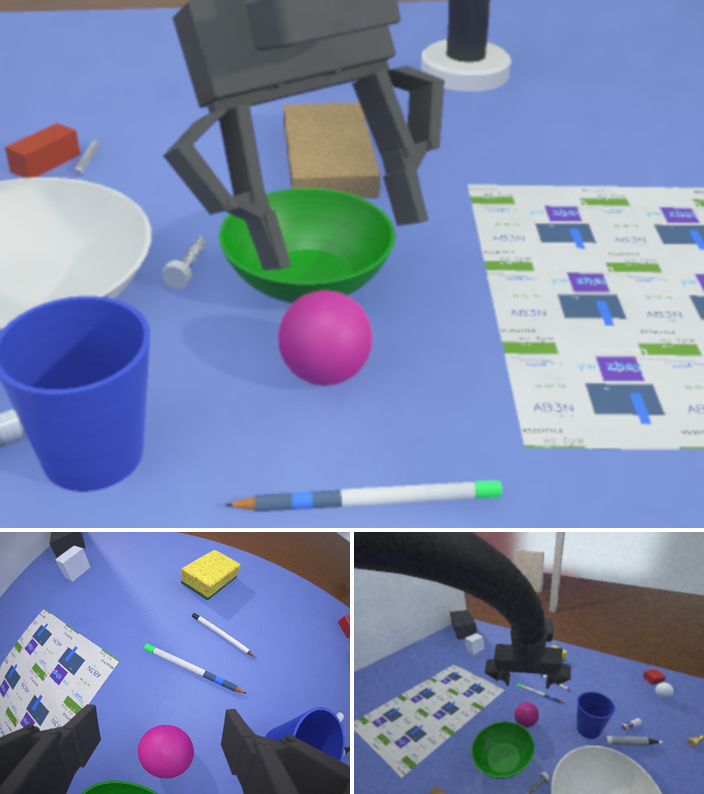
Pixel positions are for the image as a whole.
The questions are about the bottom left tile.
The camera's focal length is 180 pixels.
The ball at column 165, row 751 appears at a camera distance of 0.147 m.
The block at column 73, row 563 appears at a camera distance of 0.279 m.
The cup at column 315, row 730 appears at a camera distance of 0.159 m.
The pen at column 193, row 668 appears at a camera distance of 0.228 m.
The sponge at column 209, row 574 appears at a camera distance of 0.261 m.
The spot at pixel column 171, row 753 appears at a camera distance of 0.146 m.
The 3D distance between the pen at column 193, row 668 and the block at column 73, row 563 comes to 0.298 m.
